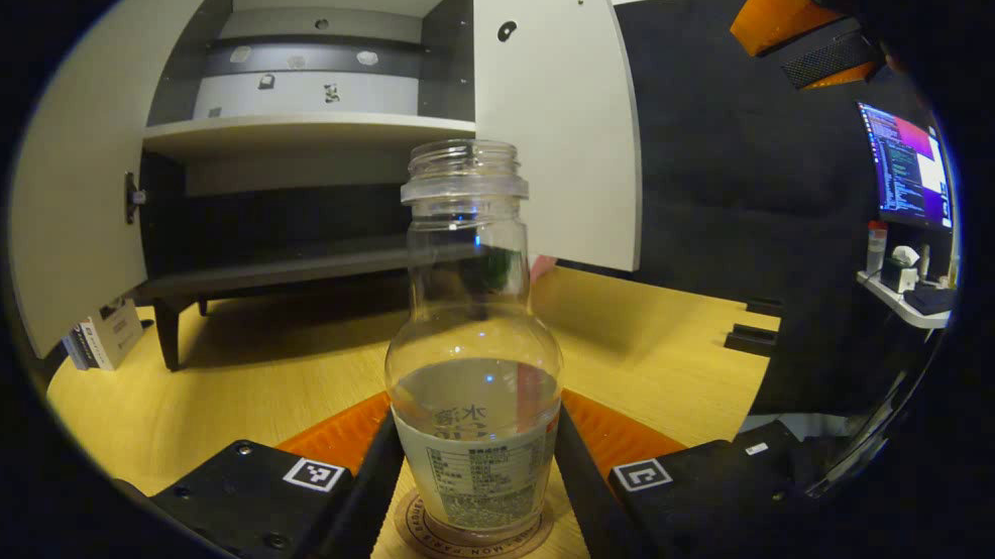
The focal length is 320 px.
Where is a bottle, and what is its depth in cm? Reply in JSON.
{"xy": [473, 356], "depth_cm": 9.1}
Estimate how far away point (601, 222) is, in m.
0.285
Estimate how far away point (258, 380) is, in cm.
28.2
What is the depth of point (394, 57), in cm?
58.7
